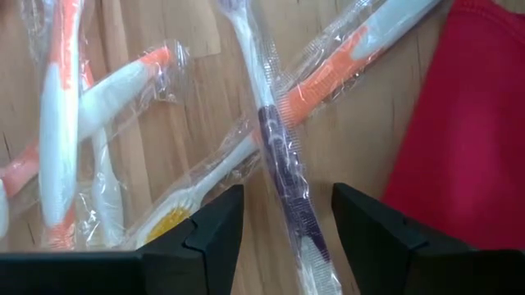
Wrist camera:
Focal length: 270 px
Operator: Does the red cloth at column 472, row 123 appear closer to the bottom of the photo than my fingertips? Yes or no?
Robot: No.
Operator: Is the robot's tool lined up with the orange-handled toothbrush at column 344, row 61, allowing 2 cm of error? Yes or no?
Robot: No
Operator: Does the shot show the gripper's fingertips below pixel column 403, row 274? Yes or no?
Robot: No.
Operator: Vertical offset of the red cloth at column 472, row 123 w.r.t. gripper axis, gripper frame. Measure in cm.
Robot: 3.2 cm up in the tool frame.
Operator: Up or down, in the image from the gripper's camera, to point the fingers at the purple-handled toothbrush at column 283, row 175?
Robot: Should be up.
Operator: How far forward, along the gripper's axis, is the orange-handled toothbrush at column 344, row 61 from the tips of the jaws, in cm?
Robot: 1.0 cm.
